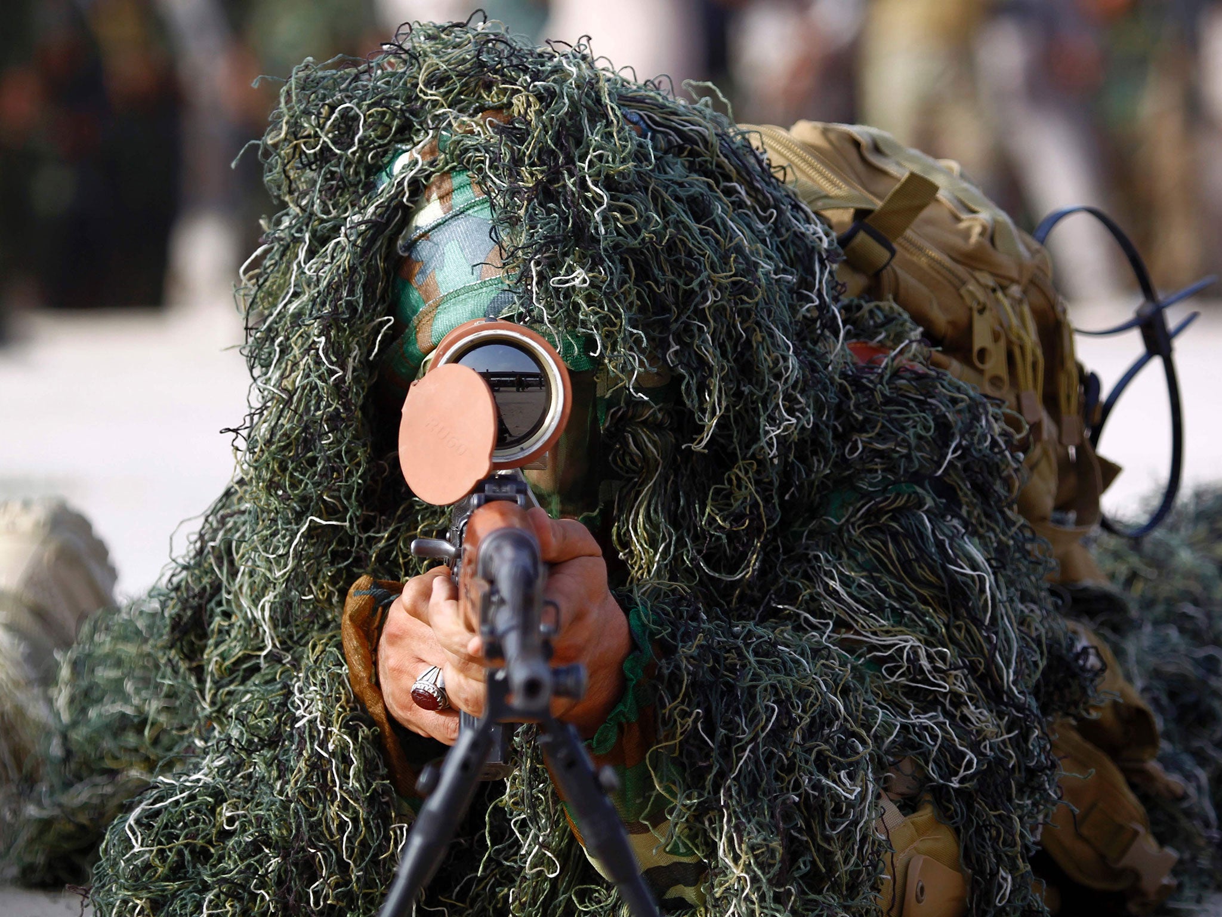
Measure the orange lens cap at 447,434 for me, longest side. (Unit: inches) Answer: Maybe 2.2 inches.
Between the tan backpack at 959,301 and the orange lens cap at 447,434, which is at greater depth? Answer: It would be the tan backpack.
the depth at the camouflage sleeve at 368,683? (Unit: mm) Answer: Roughly 1003 millimeters.
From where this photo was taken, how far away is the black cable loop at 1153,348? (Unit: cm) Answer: Approximately 140.7 centimeters.
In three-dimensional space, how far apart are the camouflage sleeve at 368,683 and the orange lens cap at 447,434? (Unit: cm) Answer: It's about 15.6 centimeters.
